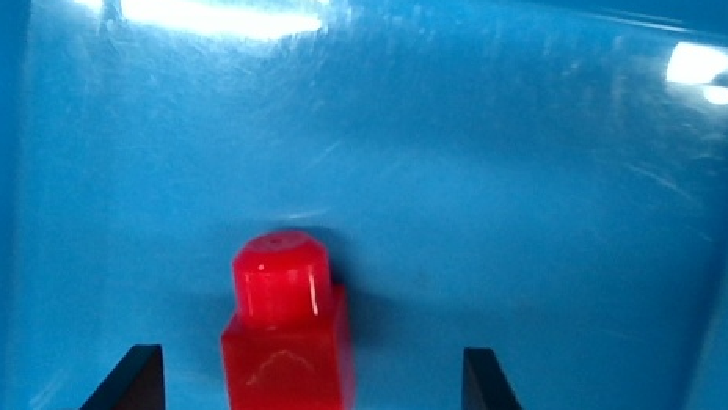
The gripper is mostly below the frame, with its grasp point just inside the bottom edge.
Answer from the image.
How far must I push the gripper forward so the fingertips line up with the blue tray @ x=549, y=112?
1.5 cm

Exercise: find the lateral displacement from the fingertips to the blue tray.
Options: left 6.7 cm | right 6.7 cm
right 6.7 cm

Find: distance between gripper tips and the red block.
1.6 cm

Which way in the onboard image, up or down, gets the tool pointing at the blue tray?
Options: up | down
up

